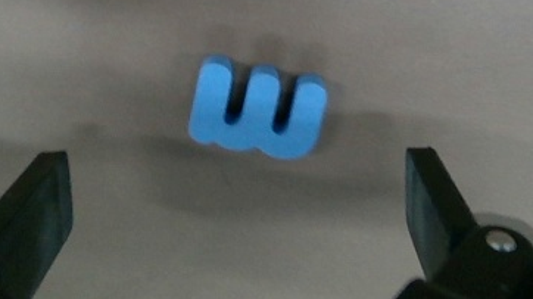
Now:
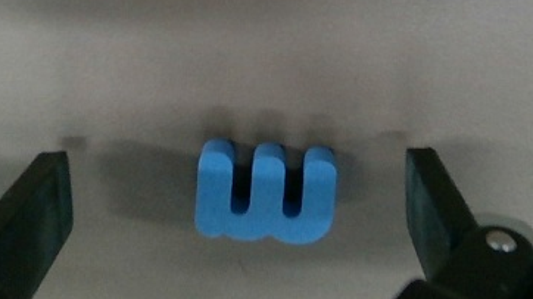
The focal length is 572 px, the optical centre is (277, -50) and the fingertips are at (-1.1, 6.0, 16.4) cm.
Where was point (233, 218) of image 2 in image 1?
[224, 128]
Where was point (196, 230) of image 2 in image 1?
[189, 136]
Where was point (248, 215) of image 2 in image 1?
[238, 127]
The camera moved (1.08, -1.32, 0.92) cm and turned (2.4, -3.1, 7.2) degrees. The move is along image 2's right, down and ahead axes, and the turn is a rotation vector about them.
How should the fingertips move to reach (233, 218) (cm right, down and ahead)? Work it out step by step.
Same point in image 1: (224, 128)
Lens distortion: small
Without the rotation = (224, 128) rotated by (-2.4, 3.1, -7.2) degrees = (279, 157)
Shift in y = 157 − 218 = -61 px
Pixels from centre = 157 − (-50) = 207 px
Depth = (focal length × move down − pixels from centre × move ahead) / shift = (572 × (-1.32) − 207 × 0.92) / (-61) = (-755.04 − 190.44) / (-61) = -945.48 / (-61) = 15.5 cm
Right of the camera = (x − centre x) × depth / focal length = (233 − 277) × 15.5 / 572 = -1.2 cm
Down from the camera = (y − centre y) × depth / focal length = (218 − (-50)) × 15.5 / 572 = 7.3 cm
From the fingertips = (right, down, depth) − fingertips = (-1.2, 7.3, 15.5) − (-1.1, 6.0, 16.4) = (-0.1, 1.3, -0.9) cm
Between the fingers? maybe
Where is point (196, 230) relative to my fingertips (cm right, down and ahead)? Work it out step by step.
Same point in image 1: (189, 136)
Lens distortion: small
Without the rotation = (189, 136) rotated by (-2.4, 3.1, -7.2) degrees = (245, 169)
Shift in y = 169 − 230 = -61 px
Pixels from centre = 169 − (-50) = 219 px
Depth = (focal length × move down − pixels from centre × move ahead) / shift = (572 × (-1.32) − 219 × 0.92) / (-61) = (-755.04 − 201.48) / (-61) = -956.52 / (-61) = 15.7 cm
Right of the camera = (x − centre x) × depth / focal length = (196 − 277) × 15.7 / 572 = -2.2 cm
Down from the camera = (y − centre y) × depth / focal length = (230 − (-50)) × 15.7 / 572 = 7.7 cm
From the fingertips = (right, down, depth) − fingertips = (-2.2, 7.7, 15.7) − (-1.1, 6.0, 16.4) = (-1.1, 1.7, -0.7) cm
Between the fingers? maybe
